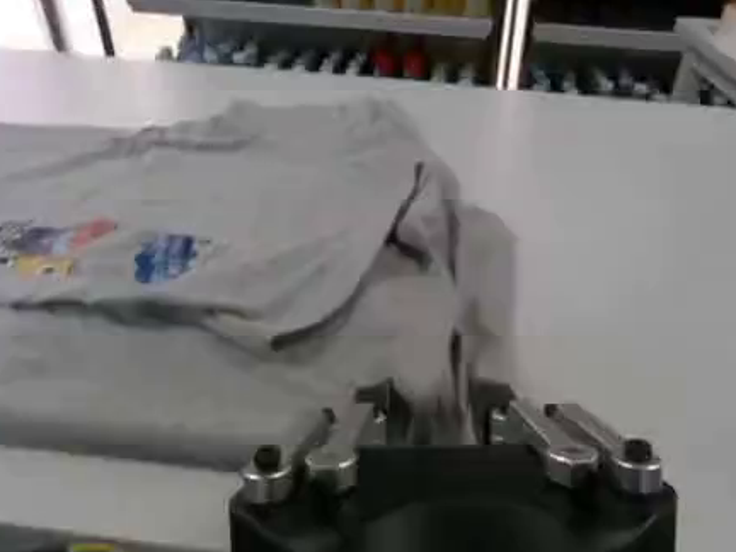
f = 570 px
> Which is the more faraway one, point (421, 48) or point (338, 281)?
Point (421, 48)
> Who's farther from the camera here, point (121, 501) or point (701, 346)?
Point (701, 346)
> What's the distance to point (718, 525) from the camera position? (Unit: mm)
214 millimetres
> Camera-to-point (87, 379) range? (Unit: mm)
288 millimetres
